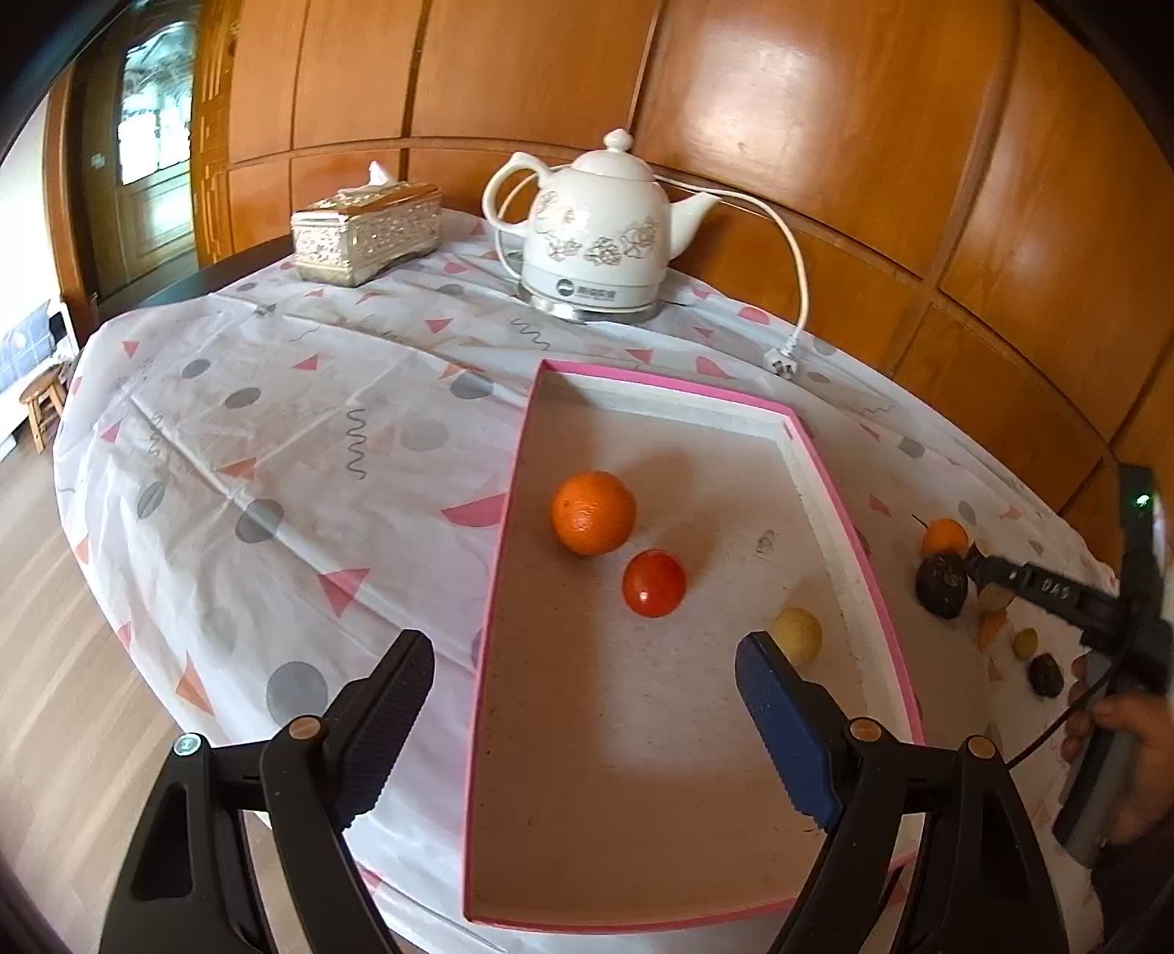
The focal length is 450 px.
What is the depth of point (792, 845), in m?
0.131
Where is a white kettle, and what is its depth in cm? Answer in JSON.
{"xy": [601, 230], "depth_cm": 34.6}
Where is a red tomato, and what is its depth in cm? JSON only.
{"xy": [654, 577], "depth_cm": 18.6}
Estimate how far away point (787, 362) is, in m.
0.388
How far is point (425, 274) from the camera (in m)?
0.444
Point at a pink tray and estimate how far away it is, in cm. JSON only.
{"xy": [629, 800], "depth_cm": 14.2}
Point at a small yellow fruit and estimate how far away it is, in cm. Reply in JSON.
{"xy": [797, 630], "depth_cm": 18.1}
